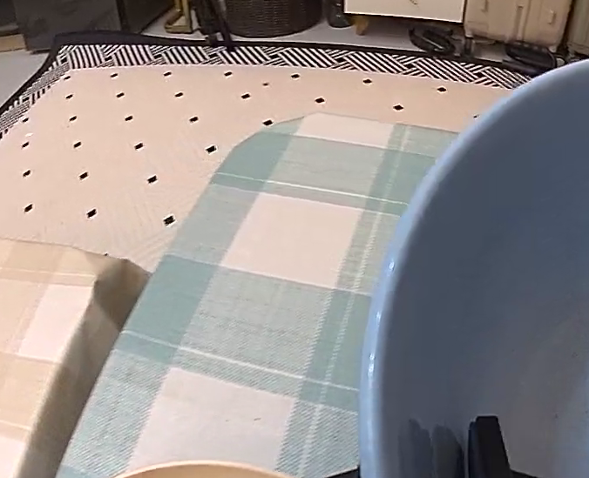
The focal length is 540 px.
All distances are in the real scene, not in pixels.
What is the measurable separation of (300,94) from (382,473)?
164.1 cm

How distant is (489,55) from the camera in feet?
5.727

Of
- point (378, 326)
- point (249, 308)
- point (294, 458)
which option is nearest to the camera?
point (378, 326)

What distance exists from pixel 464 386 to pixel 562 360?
0.048 meters

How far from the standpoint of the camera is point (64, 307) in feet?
1.783

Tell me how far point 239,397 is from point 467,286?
0.794 feet

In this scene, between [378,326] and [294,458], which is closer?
[378,326]

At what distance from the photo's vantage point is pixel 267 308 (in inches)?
15.03

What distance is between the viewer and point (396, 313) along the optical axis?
0.096 metres

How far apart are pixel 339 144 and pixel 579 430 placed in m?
0.404

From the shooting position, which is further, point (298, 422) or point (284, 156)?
point (284, 156)

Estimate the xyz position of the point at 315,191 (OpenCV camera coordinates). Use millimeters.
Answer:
(18, -42, 468)

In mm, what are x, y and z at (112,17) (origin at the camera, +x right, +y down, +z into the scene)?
(-809, -918, 2032)

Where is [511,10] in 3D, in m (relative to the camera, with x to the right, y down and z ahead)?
(0.695, -0.807, 1.613)

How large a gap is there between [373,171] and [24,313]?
40.9cm

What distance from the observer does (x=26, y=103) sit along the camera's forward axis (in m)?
1.864

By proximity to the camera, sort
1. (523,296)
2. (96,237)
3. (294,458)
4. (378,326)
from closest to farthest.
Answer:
(378,326) → (523,296) → (294,458) → (96,237)

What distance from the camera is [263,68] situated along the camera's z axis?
1.796 metres

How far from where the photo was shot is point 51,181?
1.474 metres

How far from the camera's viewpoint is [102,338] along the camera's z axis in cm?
54.6

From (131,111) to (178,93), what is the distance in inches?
6.61

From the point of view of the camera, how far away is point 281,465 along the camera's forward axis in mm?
298

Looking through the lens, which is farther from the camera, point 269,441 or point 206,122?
point 206,122
